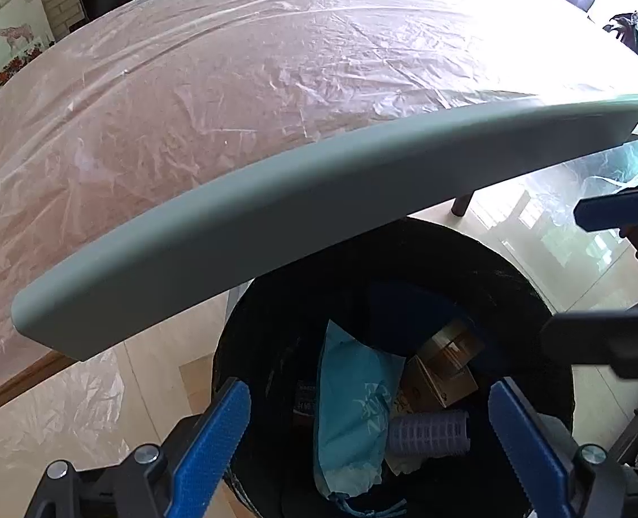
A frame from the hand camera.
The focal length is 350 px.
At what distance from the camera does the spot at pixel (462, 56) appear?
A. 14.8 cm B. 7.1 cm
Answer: A. 14.8 cm
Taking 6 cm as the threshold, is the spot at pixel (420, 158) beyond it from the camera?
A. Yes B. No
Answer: A. Yes
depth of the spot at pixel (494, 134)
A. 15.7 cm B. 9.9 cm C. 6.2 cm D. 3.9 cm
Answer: B. 9.9 cm
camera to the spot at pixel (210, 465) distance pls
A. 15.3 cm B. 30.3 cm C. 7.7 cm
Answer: C. 7.7 cm
